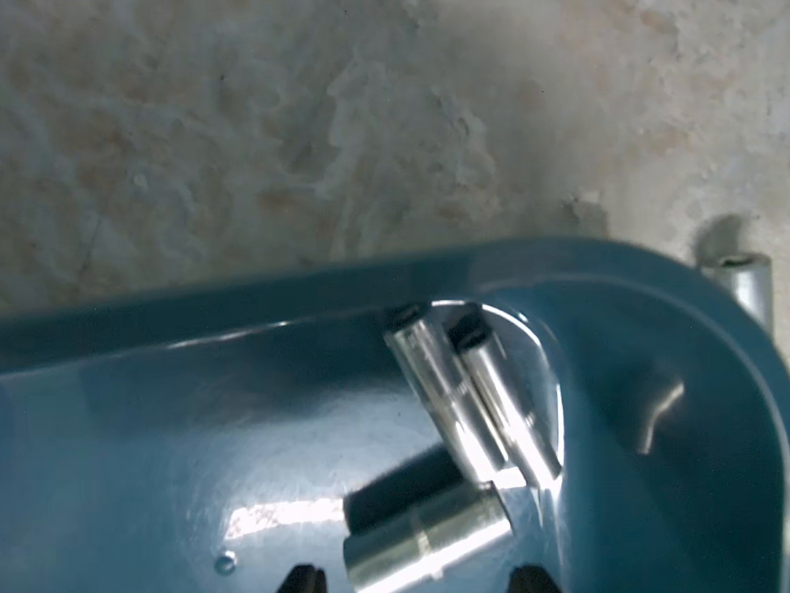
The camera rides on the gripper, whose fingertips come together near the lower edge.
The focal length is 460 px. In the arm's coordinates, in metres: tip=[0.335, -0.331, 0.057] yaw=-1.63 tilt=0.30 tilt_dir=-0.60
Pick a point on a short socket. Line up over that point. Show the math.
Short socket: at (426, 539)
Going straight down, the gripper lands at: (395, 472)
Error right in the image ≈ 0.007 m
Error up in the image ≈ -0.013 m
Image right, in the arm's axes = (cos(yaw), sin(yaw)) = (cos(-1.63), sin(-1.63)) = (-0.059, -0.998)
Image up, in the arm's axes = (-sin(yaw), cos(yaw)) = (0.998, -0.059)
Move = error right × image right + error up × image up = 0.007 × (-0.059, -0.998) + (-0.013) × (0.998, -0.059) = (-0.013, -0.006) m
New position = tip + move = (0.335, -0.331) + (-0.013, -0.006) = (0.322, -0.337) m
Length of the move = √((-0.013)² + (-0.006)²) = 0.014 m
Lined up already (within 0.02 m)? 0.014 < 0.02, so yes
